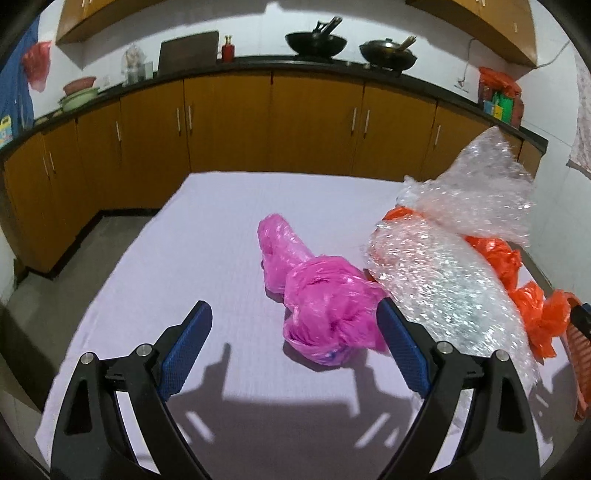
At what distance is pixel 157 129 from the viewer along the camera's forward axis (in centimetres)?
83.3

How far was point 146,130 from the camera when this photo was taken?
2.705 feet

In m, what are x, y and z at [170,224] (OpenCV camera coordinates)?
(-0.162, -0.020, 0.263)

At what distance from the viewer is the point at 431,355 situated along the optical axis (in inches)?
2.52

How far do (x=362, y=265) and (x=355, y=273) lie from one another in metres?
0.088

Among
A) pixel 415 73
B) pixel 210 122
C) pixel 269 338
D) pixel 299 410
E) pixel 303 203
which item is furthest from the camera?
pixel 415 73

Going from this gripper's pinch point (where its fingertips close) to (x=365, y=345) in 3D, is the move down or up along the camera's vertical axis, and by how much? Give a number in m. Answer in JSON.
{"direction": "down", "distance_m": 0.027}

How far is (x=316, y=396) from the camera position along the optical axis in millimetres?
129

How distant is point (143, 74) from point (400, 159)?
1.617 meters

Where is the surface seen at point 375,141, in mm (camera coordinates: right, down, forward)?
(364, -446, 915)

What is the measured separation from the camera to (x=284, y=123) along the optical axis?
2.854 ft

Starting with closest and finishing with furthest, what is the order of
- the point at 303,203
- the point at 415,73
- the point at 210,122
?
the point at 303,203, the point at 210,122, the point at 415,73

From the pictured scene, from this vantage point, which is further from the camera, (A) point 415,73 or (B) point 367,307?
(A) point 415,73

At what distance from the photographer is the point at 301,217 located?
29.4 cm

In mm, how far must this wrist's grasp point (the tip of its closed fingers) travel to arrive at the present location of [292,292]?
16

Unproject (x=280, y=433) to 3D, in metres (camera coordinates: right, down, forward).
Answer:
(-0.009, 0.123, 0.106)

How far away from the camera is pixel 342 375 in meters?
0.142

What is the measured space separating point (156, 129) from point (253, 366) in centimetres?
110.8

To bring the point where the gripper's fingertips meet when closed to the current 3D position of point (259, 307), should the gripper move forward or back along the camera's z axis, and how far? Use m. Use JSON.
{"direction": "forward", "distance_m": 0.055}

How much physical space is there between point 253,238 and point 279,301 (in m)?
0.091

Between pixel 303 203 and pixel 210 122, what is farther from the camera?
pixel 210 122

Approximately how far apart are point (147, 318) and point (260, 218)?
0.180 meters

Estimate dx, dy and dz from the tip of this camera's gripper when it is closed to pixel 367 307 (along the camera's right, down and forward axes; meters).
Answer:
(0.044, 0.006, -0.002)

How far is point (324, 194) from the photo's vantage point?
0.347 meters

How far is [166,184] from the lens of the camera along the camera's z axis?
101.4cm

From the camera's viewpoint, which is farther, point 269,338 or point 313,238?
point 313,238

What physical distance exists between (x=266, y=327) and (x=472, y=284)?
0.162m
